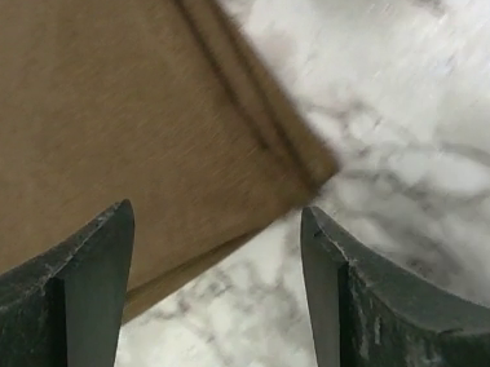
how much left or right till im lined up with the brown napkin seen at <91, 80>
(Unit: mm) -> left by 68mm
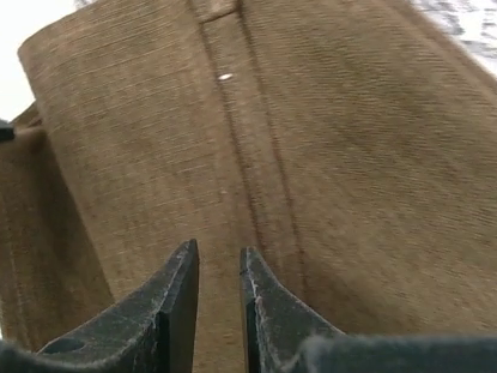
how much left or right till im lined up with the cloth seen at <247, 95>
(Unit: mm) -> right by 10mm
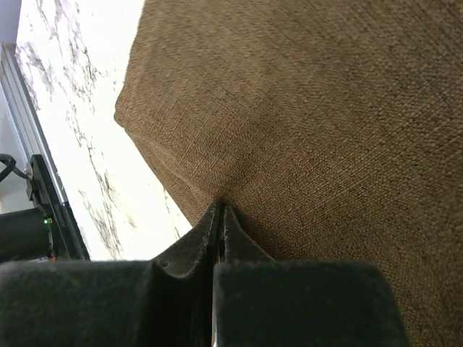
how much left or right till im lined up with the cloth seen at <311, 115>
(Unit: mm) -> right by 35mm
